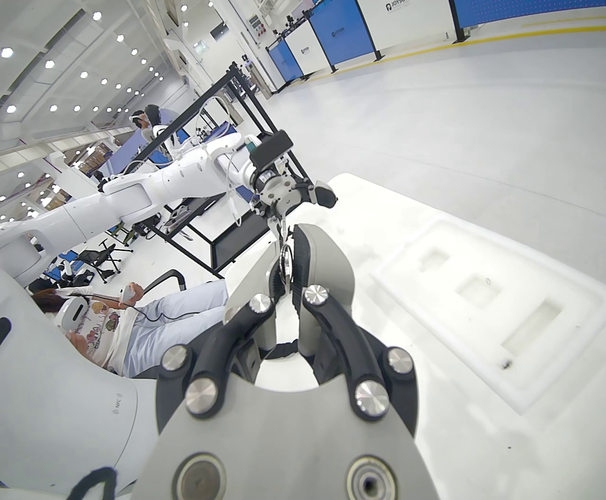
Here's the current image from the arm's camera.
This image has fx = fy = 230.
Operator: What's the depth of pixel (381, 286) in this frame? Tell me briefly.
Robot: Its depth is about 46.5 centimetres.
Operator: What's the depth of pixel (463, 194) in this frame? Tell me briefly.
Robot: Its depth is about 119.3 centimetres.
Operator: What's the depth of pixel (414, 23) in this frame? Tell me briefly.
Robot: Its depth is about 270.2 centimetres.
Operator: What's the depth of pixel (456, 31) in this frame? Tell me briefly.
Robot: Its depth is about 236.2 centimetres.
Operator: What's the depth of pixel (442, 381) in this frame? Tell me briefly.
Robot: Its depth is about 33.1 centimetres.
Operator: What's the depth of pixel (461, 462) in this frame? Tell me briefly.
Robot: Its depth is about 26.1 centimetres.
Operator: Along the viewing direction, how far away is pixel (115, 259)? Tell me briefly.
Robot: It's 422.2 centimetres away.
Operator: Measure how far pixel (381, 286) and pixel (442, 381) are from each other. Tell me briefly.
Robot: Close to 19.0 centimetres.
